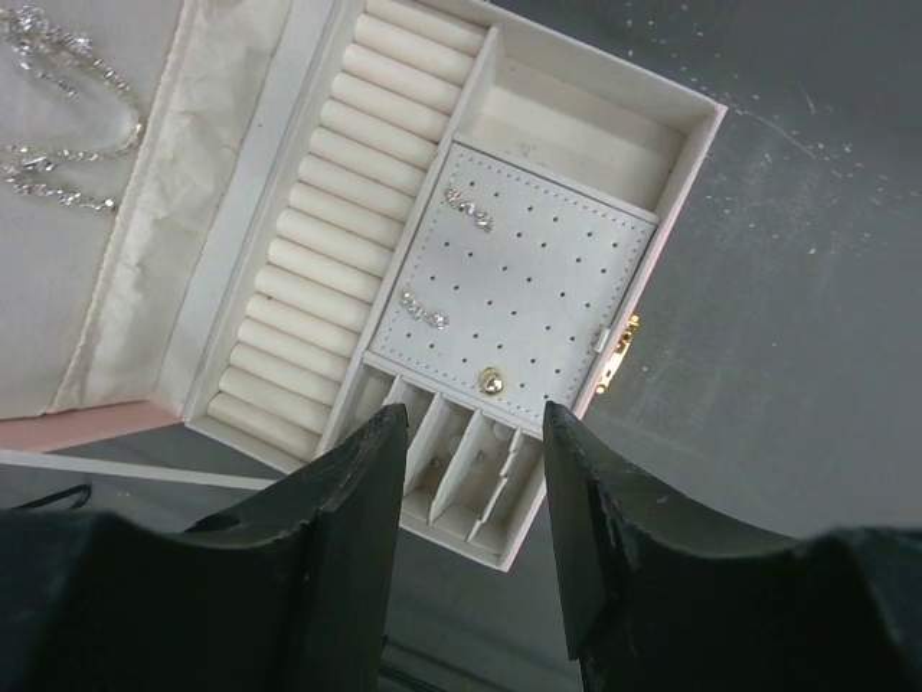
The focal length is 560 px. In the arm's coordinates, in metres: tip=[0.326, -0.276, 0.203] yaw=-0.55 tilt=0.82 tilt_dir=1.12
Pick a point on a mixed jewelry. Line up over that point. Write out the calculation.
Mixed jewelry: pixel (46, 49)
Spot straight below the gripper: (500, 376)
Error right in the image ~ -0.129 m
Error up in the image ~ 0.107 m
Image right, in the arm's axes = (cos(yaw), sin(yaw)) = (cos(-0.55), sin(-0.55)) = (0.853, -0.523)
Image up, in the arm's axes = (-sin(yaw), cos(yaw)) = (0.523, 0.853)
Move = error right * image right + error up * image up = -0.129 * (0.853, -0.523) + 0.107 * (0.523, 0.853) = (-0.054, 0.159) m
New position = tip + move = (0.326, -0.276) + (-0.054, 0.159) = (0.272, -0.117) m
Distance to move = sqrt((-0.054)**2 + 0.159**2) = 0.168 m
Lined up before moving (within 0.02 m)? 0.168 >= 0.02, so no
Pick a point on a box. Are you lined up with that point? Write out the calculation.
Box: pixel (450, 162)
Spot straight below the gripper: (500, 376)
Error right in the image ~ -0.022 m
Error up in the image ~ 0.095 m
Image right, in the arm's axes = (cos(yaw), sin(yaw)) = (cos(-0.55), sin(-0.55)) = (0.853, -0.523)
Image up, in the arm's axes = (-sin(yaw), cos(yaw)) = (0.523, 0.853)
Move = error right * image right + error up * image up = -0.022 * (0.853, -0.523) + 0.095 * (0.523, 0.853) = (0.031, 0.093) m
New position = tip + move = (0.326, -0.276) + (0.031, 0.093) = (0.357, -0.183) m
Distance to move = sqrt(0.031**2 + 0.093**2) = 0.098 m
Lined up (within 0.02 m)? 0.098 >= 0.02, so no
